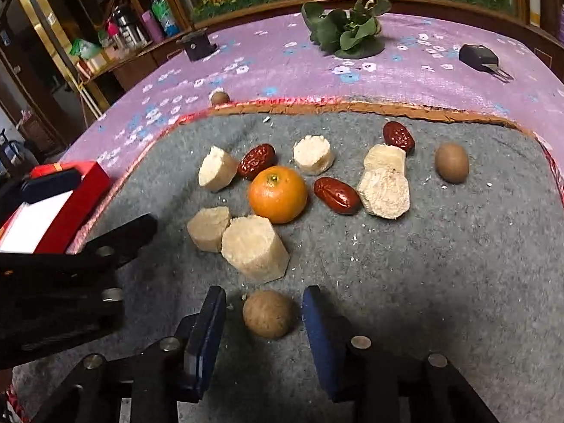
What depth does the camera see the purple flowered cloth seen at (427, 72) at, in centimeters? 22.6 centimeters
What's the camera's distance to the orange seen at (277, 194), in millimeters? 142 millimeters
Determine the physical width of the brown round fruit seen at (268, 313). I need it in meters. 0.025 meters
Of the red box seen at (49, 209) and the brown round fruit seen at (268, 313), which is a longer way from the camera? the red box
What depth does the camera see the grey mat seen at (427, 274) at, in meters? 0.114 meters
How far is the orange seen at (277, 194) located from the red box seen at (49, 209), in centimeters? 31.8 centimeters
